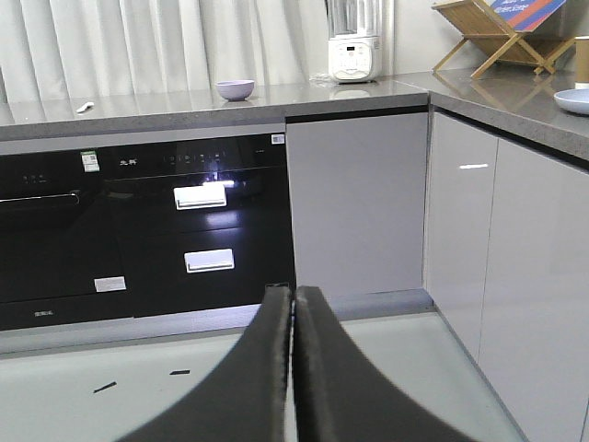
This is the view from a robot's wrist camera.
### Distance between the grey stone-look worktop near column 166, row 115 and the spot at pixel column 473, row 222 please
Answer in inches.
36.7

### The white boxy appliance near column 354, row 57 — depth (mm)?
1727

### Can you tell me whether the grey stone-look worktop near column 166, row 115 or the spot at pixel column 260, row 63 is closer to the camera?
grey stone-look worktop near column 166, row 115

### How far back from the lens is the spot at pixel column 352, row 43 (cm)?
171.4

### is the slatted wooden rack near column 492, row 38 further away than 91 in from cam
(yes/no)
no

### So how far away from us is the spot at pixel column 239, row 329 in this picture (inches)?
67.6

